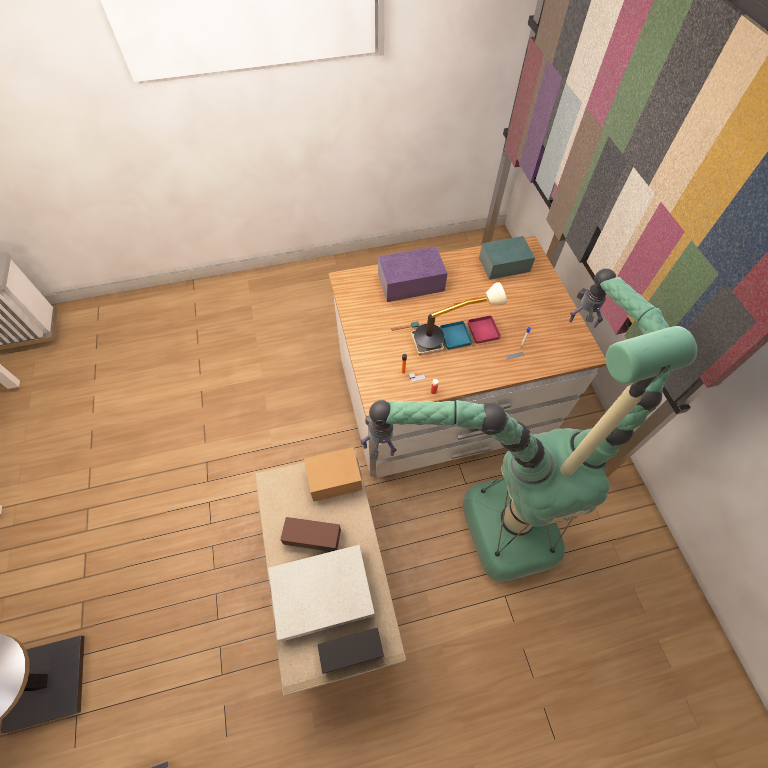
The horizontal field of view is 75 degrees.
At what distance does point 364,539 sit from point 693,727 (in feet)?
5.964

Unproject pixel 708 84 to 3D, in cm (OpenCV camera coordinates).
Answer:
(107.4, -99.2, 165.1)

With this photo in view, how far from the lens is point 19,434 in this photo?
315.8 centimetres

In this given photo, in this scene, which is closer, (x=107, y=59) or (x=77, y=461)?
(x=107, y=59)

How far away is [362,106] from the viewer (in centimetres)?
304.0

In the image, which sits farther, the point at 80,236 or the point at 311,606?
the point at 80,236

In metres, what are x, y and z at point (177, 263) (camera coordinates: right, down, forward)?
(-1.530, -0.893, 3.695)

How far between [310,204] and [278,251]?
0.484 m

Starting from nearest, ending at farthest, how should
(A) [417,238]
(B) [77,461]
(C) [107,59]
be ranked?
(C) [107,59], (B) [77,461], (A) [417,238]

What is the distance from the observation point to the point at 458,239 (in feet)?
13.365

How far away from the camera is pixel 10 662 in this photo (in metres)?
2.076

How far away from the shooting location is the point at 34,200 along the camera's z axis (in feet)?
9.941

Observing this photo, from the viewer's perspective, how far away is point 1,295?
118.93 inches

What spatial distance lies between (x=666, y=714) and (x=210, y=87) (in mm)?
3994

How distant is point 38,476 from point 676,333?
11.158ft

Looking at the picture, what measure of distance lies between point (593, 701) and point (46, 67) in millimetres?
4136

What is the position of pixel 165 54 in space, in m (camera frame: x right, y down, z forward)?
(-1.113, -1.678, 2.540)

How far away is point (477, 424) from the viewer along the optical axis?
5.036ft

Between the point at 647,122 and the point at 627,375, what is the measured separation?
124.7 cm

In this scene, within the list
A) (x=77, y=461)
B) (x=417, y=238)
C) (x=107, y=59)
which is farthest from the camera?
(x=417, y=238)

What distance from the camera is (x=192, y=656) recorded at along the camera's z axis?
2.533m

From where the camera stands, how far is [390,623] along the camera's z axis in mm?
2208

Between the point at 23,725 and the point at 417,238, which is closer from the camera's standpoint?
the point at 23,725
